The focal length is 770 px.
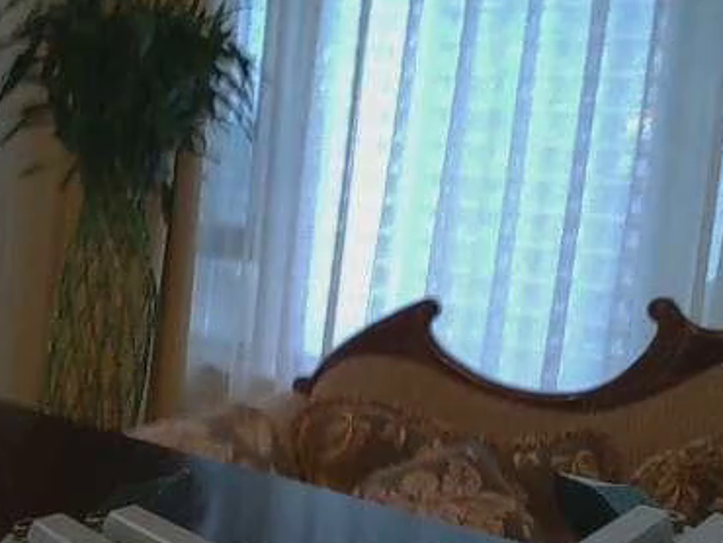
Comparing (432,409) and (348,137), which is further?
(348,137)

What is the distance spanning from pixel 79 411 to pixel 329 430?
0.90 metres

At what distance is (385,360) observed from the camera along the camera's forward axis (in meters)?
1.94

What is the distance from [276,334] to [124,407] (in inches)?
26.61

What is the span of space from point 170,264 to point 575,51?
1.57 metres

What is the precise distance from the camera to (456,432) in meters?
1.69

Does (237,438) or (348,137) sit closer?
(237,438)

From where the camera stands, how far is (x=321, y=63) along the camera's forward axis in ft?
8.89

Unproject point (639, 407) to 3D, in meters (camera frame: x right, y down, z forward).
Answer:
(0.614, 0.301, 1.688)

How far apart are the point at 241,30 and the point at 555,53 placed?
1.15 metres

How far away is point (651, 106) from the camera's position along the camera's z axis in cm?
228.9

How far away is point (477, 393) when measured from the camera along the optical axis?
6.025ft

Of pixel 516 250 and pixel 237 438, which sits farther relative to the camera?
pixel 516 250

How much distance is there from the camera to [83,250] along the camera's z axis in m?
2.14

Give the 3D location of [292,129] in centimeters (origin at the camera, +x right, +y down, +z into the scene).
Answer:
(-24.9, -50.4, 275.6)

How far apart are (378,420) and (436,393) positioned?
8.40 inches

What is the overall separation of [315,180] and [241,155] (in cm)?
33.0

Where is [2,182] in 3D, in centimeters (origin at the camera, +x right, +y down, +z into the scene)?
(-129.5, -32.1, 272.9)

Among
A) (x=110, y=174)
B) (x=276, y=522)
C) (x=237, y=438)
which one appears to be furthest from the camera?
(x=110, y=174)

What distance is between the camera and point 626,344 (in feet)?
7.51

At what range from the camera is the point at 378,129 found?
8.579ft

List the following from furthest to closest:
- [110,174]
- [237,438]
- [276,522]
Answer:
[110,174] → [237,438] → [276,522]

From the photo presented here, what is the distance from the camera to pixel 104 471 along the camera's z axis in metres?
0.66
